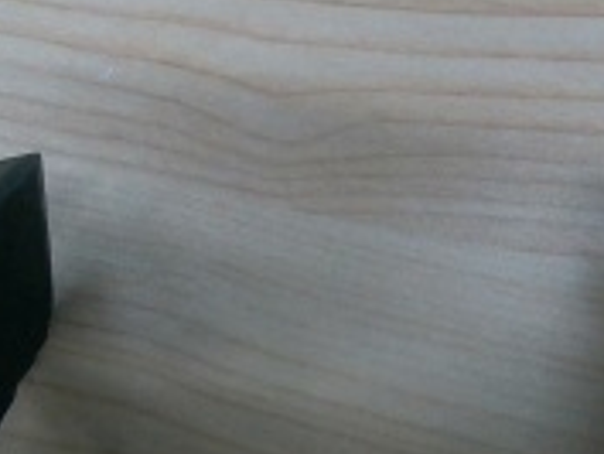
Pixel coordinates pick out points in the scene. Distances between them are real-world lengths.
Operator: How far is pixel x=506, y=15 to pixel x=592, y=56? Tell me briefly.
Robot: I get 1.5 centimetres.
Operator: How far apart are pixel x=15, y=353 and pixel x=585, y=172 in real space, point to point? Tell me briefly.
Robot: Just about 8.4 centimetres.
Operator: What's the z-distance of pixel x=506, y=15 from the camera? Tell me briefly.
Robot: It's roughly 12.5 centimetres from the lens.
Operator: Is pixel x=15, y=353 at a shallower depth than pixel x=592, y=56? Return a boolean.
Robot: True
